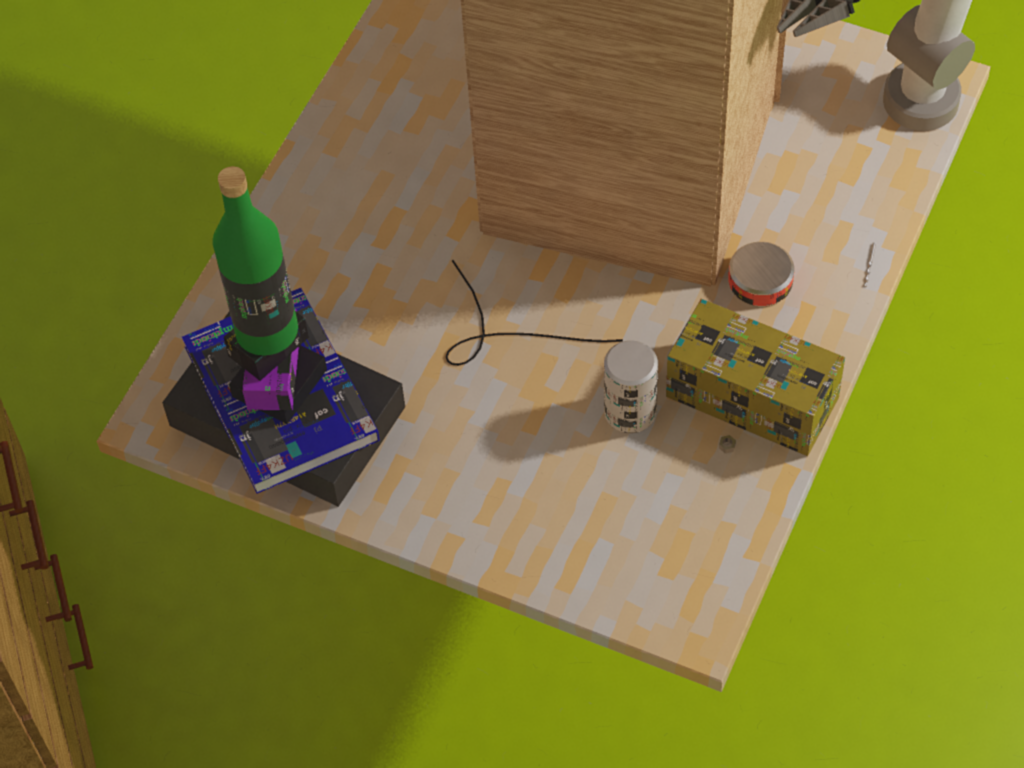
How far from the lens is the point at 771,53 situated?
9.943ft

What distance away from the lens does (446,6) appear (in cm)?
331.0

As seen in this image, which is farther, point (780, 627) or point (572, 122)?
point (780, 627)

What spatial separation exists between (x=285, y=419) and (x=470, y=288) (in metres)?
0.348

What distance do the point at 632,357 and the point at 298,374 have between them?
41.3cm

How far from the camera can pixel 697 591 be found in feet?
9.178

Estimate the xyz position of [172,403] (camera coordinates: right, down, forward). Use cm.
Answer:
(-42.7, 2.5, 289.9)

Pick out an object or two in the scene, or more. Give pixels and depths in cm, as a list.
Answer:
- box (754,376): 284.3 cm
- can (630,386): 282.0 cm

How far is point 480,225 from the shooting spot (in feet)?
10.119

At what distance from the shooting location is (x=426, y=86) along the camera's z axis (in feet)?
10.606

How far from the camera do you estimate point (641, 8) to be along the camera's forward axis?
8.578 ft

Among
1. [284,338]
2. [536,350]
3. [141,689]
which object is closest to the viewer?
[284,338]

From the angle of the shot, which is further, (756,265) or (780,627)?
(780,627)

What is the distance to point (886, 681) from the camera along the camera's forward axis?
3413 millimetres

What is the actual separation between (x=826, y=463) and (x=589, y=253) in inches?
29.30

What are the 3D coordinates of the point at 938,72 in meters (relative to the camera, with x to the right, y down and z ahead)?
(0.564, -0.412, 3.047)

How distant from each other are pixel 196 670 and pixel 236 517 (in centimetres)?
26.5

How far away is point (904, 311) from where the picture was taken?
376.0cm
